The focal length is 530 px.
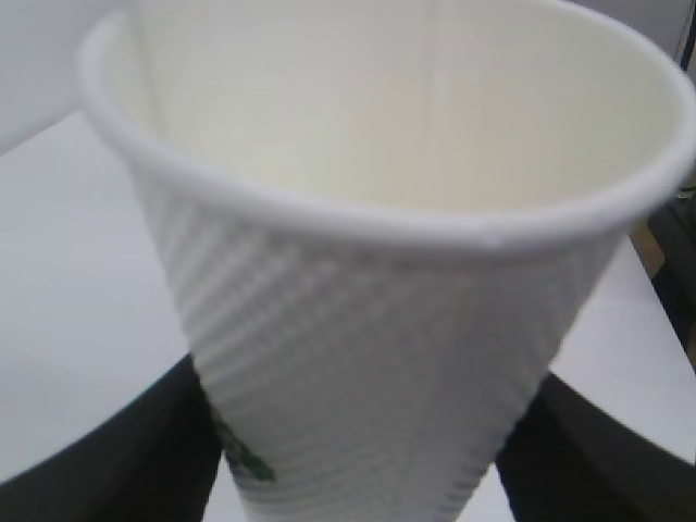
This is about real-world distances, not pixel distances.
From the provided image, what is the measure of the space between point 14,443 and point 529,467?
26.1cm

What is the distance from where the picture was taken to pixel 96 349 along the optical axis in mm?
314

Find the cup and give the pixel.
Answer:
(381, 327)

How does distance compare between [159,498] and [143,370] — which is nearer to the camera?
[159,498]

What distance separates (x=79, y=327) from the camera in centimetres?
32.8

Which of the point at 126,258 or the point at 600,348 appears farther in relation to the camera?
the point at 126,258

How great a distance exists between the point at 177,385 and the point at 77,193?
0.43 m

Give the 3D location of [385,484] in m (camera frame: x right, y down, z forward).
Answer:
(0.006, 0.037, 0.083)

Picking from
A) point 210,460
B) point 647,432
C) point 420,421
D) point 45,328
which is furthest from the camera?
point 45,328

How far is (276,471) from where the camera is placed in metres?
0.09

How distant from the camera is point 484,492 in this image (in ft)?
0.79

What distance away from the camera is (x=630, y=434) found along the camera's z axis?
0.269 feet

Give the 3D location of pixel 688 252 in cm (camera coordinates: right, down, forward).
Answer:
(23.5, 0.7, 37.3)

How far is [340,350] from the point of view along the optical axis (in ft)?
0.20

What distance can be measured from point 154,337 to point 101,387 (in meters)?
0.04

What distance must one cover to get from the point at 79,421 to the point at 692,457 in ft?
0.99

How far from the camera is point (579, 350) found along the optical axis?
31.8 centimetres

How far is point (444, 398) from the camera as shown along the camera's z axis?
0.07 metres
